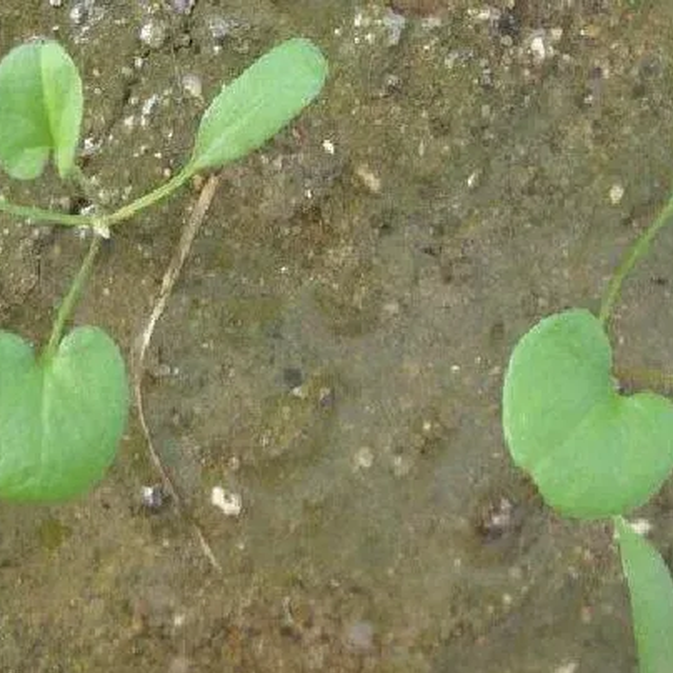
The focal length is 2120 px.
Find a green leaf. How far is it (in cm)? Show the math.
Pixel: (585, 422)
Opposite edges: (528, 332), (637, 505)
Size in pixels = √((637 - 528)² + (505 - 332)²) = 204 px
Real size ≈ 1.2 cm
Depth = focal length · real size / size in pixels = 2120 · 1.2 / 204 = 12.5 cm
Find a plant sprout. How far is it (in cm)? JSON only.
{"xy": [647, 430], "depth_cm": 12.2}
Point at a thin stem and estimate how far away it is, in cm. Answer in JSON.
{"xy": [72, 297], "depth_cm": 13.4}
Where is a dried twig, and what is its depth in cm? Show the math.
Pixel: (145, 342)
Opposite edges: (212, 175), (215, 568)
Size in pixels = √((215 - 212)² + (568 - 175)²) = 393 px
Real size ≈ 2.6 cm
Depth = focal length · real size / size in pixels = 2120 · 2.6 / 393 = 14.0 cm
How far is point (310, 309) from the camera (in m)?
0.139
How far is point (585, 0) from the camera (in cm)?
14.3
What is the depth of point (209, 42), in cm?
14.1
